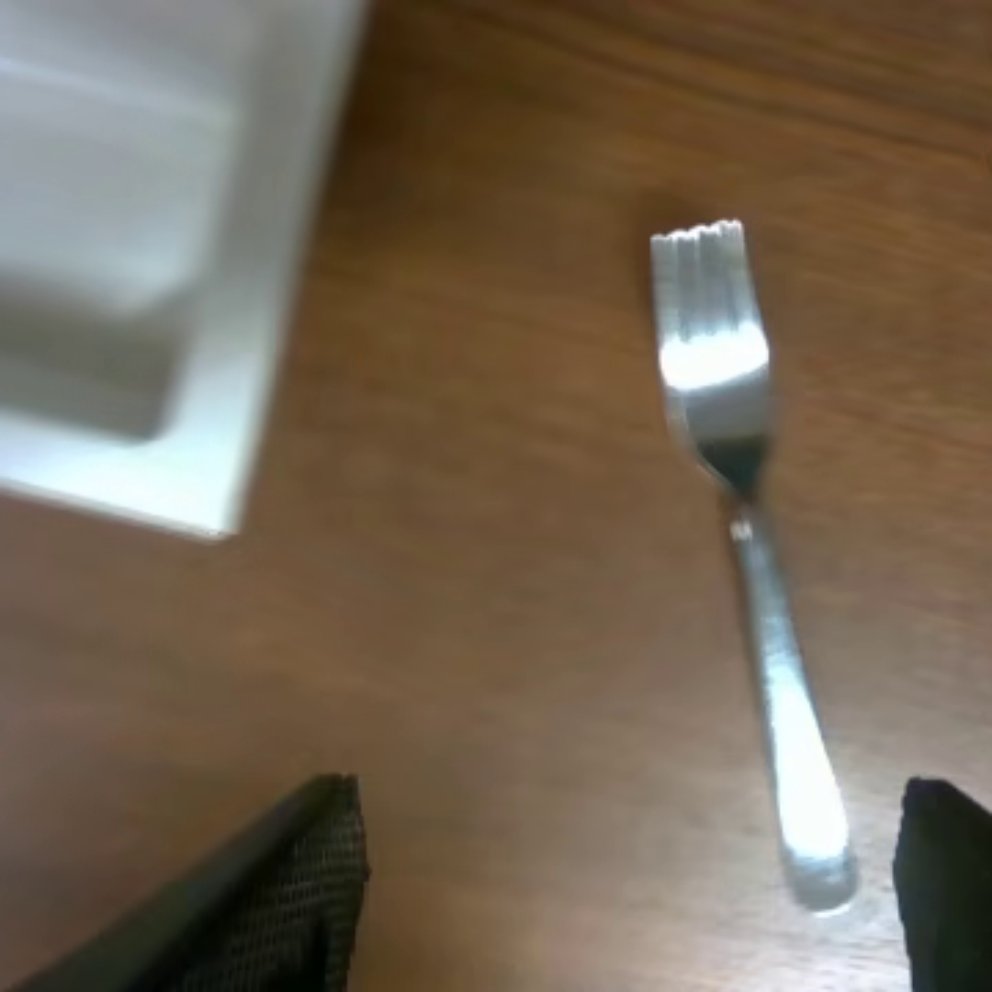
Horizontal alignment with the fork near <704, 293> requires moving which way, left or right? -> right
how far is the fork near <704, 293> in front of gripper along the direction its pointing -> 17.1 cm
